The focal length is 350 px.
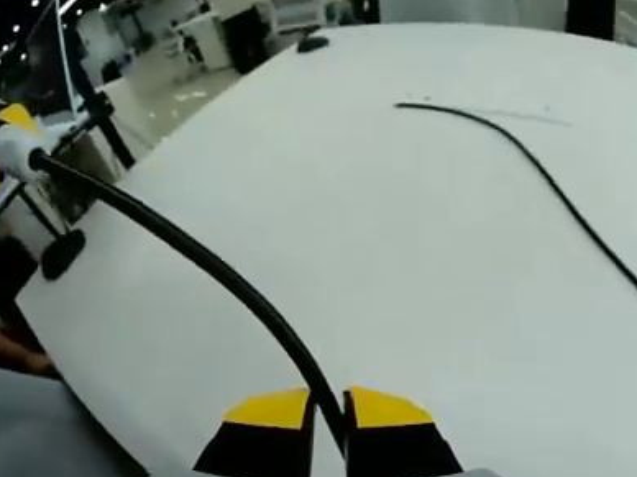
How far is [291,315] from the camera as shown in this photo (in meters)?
0.294

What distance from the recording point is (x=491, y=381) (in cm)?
20.9

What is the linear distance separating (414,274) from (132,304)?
0.988 ft

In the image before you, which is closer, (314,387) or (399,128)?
(314,387)

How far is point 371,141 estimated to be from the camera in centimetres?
45.8

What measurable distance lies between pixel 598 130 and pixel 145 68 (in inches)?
225.62

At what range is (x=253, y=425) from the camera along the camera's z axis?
0.078 m

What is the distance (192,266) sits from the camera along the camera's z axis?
367 millimetres

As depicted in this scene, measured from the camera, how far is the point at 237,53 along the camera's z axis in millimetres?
3199

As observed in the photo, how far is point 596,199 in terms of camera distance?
288mm

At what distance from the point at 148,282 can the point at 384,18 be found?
1.082 metres

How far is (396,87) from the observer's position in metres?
0.570

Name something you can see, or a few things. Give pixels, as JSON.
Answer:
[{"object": "cable", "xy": [194, 253]}, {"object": "gland", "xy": [18, 151]}]

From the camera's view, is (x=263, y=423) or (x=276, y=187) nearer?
(x=263, y=423)

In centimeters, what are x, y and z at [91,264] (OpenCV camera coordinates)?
(-32.6, 4.1, 42.1)

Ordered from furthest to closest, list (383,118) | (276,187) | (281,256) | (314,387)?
(383,118) > (276,187) > (281,256) > (314,387)

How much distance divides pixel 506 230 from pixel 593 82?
48.1 centimetres

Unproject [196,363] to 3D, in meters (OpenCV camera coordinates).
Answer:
(-0.107, 0.111, 0.279)
